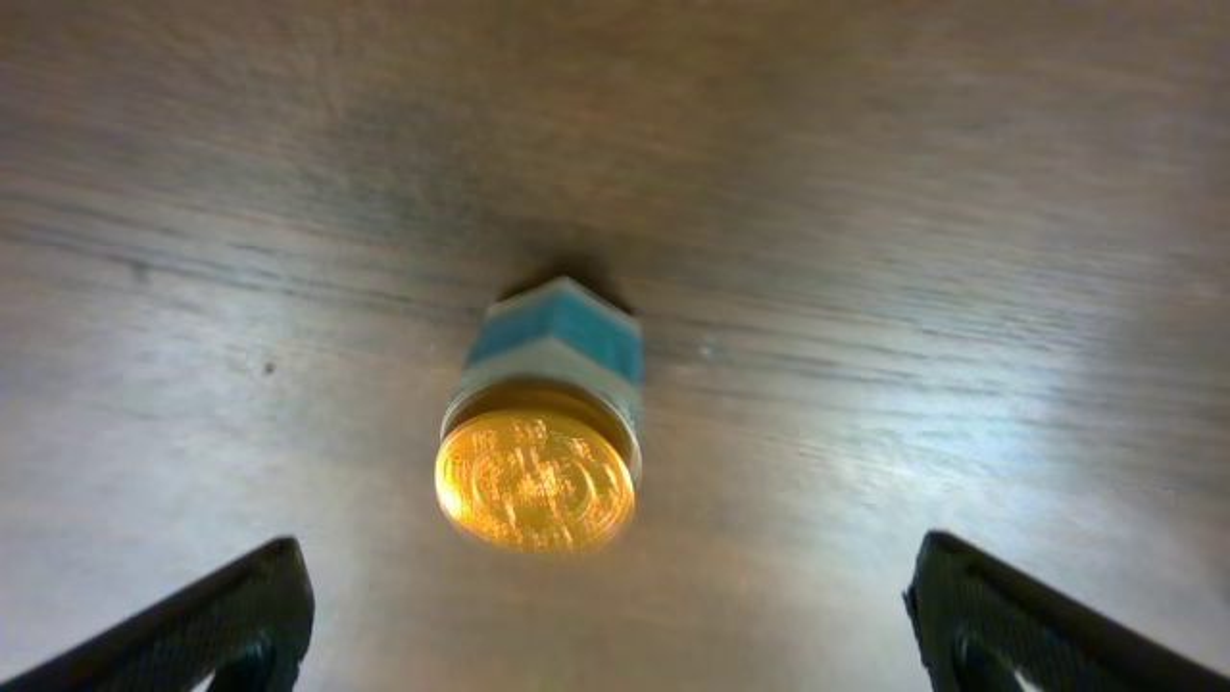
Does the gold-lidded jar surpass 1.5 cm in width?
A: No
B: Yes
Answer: B
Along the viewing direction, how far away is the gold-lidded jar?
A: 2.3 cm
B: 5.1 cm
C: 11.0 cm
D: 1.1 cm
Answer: C
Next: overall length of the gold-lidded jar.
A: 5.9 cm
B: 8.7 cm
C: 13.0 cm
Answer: A
